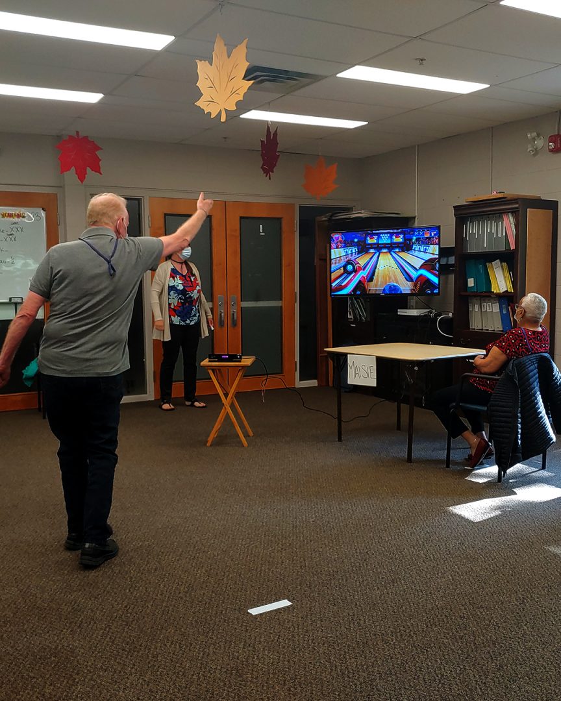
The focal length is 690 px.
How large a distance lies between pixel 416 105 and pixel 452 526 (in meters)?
3.49

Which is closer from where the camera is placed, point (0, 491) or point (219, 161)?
point (0, 491)

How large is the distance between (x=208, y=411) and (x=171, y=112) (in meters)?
2.62

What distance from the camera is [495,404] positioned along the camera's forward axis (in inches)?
158

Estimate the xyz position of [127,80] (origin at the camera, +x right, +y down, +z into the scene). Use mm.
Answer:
(-1031, -1823, 4676)

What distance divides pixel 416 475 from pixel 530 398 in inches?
33.8

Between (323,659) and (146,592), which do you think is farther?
(146,592)

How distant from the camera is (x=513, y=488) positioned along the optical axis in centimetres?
408

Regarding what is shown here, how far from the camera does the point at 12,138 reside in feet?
20.9

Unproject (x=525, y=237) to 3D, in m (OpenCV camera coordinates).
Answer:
(1.96, -0.90, 5.56)

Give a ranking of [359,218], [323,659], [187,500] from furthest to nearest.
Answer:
[359,218]
[187,500]
[323,659]

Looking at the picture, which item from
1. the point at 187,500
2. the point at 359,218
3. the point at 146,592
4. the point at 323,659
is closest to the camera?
the point at 323,659

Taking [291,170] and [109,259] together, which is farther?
[291,170]

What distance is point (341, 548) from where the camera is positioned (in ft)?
10.4

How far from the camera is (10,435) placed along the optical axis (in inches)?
219

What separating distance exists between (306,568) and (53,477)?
2.08m

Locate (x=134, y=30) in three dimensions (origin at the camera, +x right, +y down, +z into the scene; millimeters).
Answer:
(-785, -1722, 3734)

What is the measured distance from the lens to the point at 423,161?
7.11 meters

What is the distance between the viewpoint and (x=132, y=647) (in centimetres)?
231

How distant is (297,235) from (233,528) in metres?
4.83

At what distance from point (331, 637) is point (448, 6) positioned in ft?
9.77

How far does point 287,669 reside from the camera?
2172 millimetres

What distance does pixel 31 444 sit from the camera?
5230 millimetres
